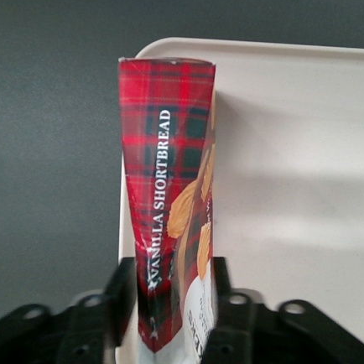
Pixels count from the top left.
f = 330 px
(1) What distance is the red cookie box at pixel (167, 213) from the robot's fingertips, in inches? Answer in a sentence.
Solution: The red cookie box at pixel (167, 213) is 1.8 in away.
